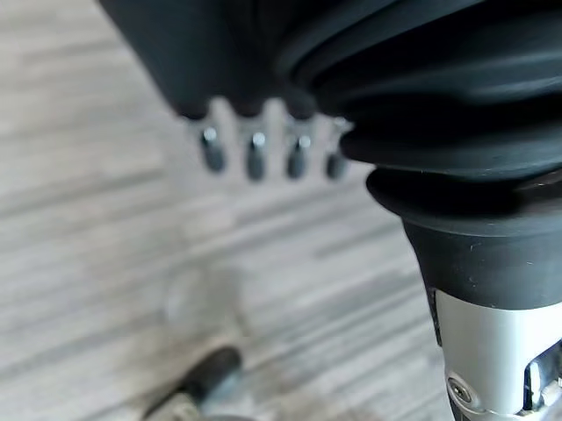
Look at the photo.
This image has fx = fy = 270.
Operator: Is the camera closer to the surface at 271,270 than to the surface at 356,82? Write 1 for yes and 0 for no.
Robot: 0
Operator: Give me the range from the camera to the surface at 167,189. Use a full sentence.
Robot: The range from the camera to the surface at 167,189 is 58.1 cm.
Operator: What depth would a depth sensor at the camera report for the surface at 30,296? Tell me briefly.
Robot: The surface at 30,296 sits 47.7 cm from the camera.
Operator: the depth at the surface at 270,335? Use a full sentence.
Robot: The image puts the surface at 270,335 at a depth of 56.0 cm.
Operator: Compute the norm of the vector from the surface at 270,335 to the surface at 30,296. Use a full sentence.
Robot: From the surface at 270,335 to the surface at 30,296 it is 43.4 cm.
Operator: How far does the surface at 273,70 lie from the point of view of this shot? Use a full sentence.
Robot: The distance from the camera to the surface at 273,70 is 9.2 cm.
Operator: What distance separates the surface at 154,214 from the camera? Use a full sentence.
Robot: As far as I can tell, the surface at 154,214 is 56.1 cm from the camera.
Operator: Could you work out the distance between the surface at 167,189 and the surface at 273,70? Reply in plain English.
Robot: Straight-line distance, the surface at 167,189 to the surface at 273,70: 54.9 cm.
